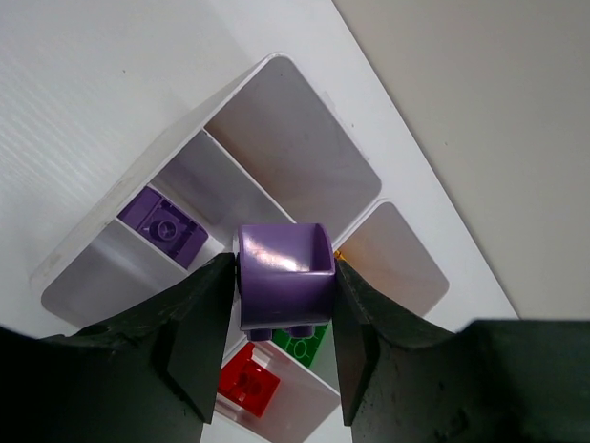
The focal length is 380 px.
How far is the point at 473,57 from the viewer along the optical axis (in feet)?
1.175

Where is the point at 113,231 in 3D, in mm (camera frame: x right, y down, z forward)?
(-84, 5, 172)

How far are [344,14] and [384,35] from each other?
0.156 ft

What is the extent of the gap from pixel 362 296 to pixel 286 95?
12.5cm

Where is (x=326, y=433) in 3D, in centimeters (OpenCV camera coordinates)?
(3.0, 20.7, 36.1)

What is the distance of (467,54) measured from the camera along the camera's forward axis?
359 millimetres

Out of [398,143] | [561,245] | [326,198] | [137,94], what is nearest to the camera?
[326,198]

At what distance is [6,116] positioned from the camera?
0.212 m

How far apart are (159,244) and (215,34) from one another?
0.572 feet

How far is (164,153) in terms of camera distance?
0.578ft

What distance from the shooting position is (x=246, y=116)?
0.722ft

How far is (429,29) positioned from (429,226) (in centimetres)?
23.3

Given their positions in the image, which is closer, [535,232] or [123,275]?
[123,275]

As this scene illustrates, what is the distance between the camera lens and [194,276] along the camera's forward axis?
11.9cm

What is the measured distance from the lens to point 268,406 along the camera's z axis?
0.288m

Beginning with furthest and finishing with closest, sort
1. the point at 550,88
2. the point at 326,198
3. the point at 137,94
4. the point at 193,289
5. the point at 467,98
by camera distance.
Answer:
the point at 467,98
the point at 550,88
the point at 137,94
the point at 326,198
the point at 193,289

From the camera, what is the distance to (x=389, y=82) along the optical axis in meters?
0.428

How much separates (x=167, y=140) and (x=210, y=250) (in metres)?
0.102

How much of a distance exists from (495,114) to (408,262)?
23.3 centimetres

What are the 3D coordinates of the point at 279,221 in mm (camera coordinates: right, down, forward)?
(-9, 0, 204)

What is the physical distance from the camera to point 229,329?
0.210 metres

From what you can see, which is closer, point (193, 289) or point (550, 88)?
point (193, 289)

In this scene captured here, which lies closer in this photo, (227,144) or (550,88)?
(227,144)
